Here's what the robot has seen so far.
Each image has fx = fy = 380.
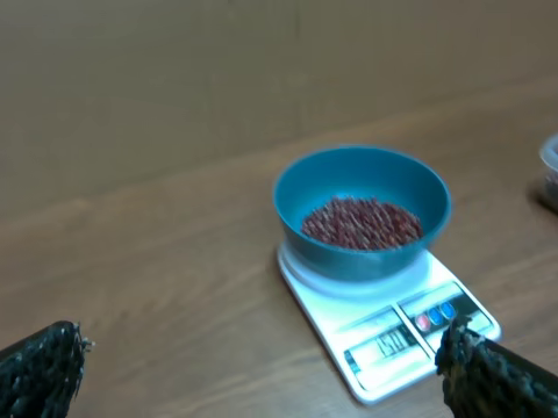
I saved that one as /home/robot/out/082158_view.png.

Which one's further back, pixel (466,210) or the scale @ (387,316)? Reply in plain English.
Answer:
It would be pixel (466,210).
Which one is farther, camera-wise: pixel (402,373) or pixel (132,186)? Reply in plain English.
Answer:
Pixel (132,186), it's more distant.
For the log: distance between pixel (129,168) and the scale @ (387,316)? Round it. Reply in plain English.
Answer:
My estimate is 44 cm.
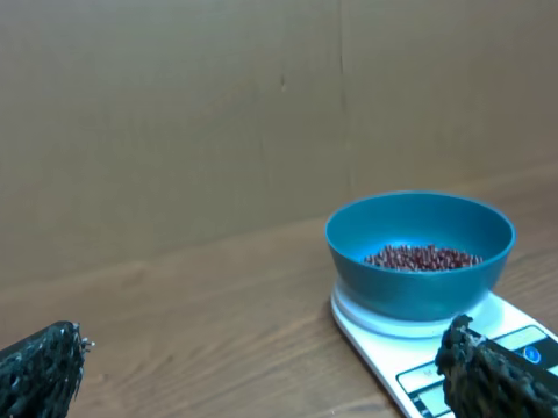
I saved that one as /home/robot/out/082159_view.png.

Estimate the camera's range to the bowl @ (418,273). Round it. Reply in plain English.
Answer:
It's about 30 cm away.
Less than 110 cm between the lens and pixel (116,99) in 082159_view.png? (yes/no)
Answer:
Yes.
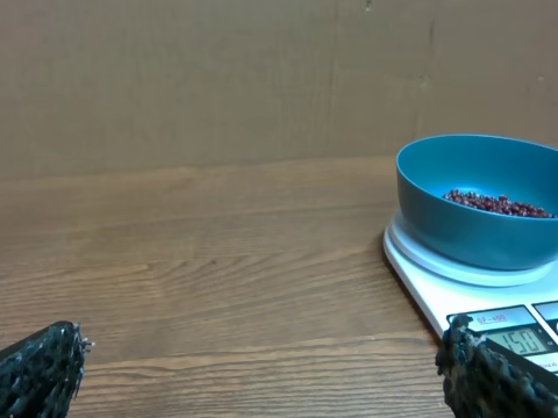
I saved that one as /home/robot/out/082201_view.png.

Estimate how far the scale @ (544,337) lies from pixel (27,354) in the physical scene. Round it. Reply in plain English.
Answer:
I'd say 33 cm.
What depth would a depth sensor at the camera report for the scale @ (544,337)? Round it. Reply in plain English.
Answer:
I'd say 29 cm.
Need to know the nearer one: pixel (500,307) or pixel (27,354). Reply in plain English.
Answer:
Pixel (27,354) is in front.
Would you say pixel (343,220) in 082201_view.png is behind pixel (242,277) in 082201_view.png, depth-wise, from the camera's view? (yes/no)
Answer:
Yes.
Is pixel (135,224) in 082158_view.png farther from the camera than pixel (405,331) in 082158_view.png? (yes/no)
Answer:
Yes.
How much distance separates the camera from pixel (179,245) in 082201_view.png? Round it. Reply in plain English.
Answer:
42 cm, roughly.
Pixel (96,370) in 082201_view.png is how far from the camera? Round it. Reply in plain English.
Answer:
Maybe 28 cm.
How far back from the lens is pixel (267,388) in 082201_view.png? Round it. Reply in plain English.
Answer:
27 cm or so.
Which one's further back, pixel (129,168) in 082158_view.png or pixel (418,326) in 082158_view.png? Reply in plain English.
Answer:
Pixel (129,168) in 082158_view.png, I'd say.
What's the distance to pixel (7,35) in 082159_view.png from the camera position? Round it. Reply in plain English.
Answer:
47 cm or so.
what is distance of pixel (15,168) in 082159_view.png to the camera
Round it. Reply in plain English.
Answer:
It's 52 cm away.
